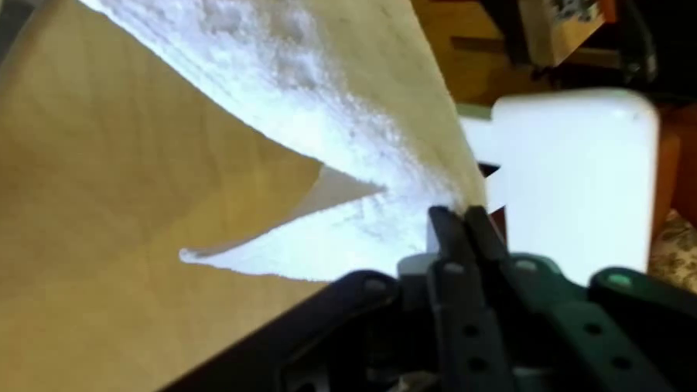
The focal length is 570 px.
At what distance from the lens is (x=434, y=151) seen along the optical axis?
164 millimetres

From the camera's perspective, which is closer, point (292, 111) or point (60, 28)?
point (292, 111)

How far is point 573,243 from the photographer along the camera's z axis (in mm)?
382

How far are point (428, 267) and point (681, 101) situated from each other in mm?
2114

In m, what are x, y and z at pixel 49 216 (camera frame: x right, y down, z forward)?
(-0.149, 0.010, 0.288)

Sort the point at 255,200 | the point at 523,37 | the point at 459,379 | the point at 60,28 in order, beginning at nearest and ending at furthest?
the point at 459,379
the point at 60,28
the point at 255,200
the point at 523,37

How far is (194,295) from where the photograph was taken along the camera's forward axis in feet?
1.162

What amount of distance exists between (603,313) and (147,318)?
29.4 cm

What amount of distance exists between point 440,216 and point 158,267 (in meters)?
0.225

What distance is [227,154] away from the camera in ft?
1.102

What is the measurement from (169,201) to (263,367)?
0.807 feet

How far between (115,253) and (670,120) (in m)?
1.904

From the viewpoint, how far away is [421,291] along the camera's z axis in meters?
0.127

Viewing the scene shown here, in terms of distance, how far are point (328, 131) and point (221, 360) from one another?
0.080 metres

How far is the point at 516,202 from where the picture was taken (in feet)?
1.282

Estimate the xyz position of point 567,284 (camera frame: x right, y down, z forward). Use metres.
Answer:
(0.047, 0.019, 0.122)

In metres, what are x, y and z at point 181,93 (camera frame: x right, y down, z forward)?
(-0.090, -0.056, 0.307)

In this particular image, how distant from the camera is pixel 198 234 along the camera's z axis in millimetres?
342

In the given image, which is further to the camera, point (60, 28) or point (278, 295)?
point (278, 295)

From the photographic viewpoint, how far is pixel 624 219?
0.347m

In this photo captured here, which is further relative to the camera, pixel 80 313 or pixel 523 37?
pixel 523 37

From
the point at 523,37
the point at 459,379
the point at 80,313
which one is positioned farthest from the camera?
the point at 523,37

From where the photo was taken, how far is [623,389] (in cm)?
8.3
